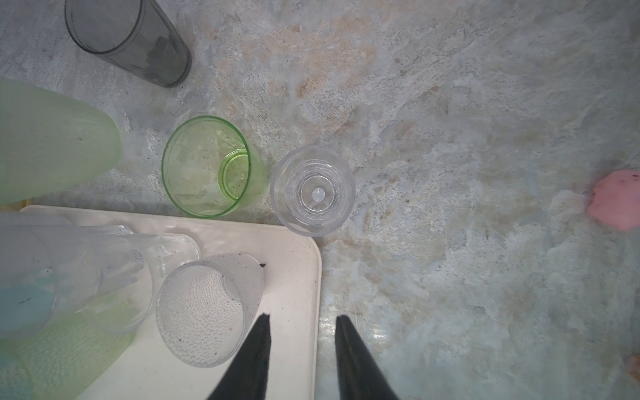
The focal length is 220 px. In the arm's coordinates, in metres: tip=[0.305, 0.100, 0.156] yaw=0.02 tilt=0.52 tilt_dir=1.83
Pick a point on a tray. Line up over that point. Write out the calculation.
Tray: at (147, 374)
Going straight down, the gripper lands at: (319, 259)
Gap right in the image ≈ -0.202 m
Gap up in the image ≈ -0.133 m
Image right, in the arm's axes = (cos(yaw), sin(yaw)) = (cos(0.02), sin(0.02)) = (1.000, 0.020)
Image up, in the arm's axes = (-sin(yaw), cos(yaw)) = (-0.020, 1.000)
Move = gap right * image right + gap up * image up = -0.202 * (1.000, 0.020) + (-0.133) * (-0.020, 1.000) = (-0.199, -0.137) m
New position = tip + move = (0.305, 0.100) + (-0.199, -0.137) = (0.106, -0.037) m
Length of the move = sqrt((-0.199)^2 + (-0.137)^2) = 0.242 m
Lined up before the move (within 0.02 m)? 0.242 >= 0.02, so no
